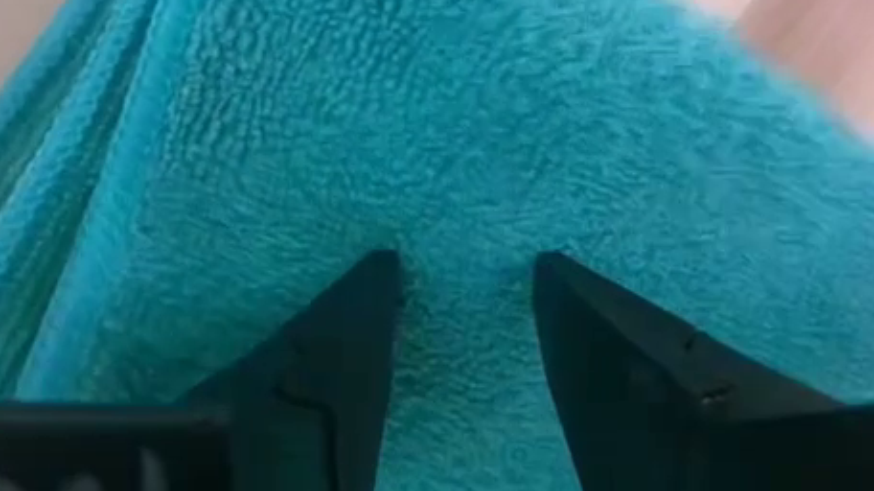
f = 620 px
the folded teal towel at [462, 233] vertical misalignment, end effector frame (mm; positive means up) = +6
